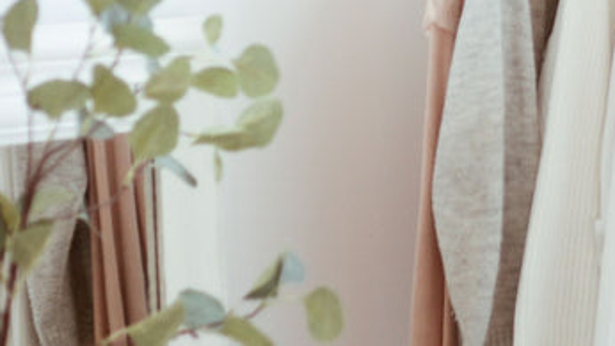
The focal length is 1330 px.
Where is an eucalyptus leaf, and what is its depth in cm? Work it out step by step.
Pixel: (57, 96)
Endpoints: (27, 100), (87, 94)
Apparent size = √((87 - 27)² + (100 - 94)²) = 60 px
True size ≈ 5.2 cm
Depth = focal length · true size / apparent size = 1330 · 5.2 / 60 = 115.3 cm
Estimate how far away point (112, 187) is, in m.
1.624
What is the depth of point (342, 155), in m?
2.011
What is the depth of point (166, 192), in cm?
168.9
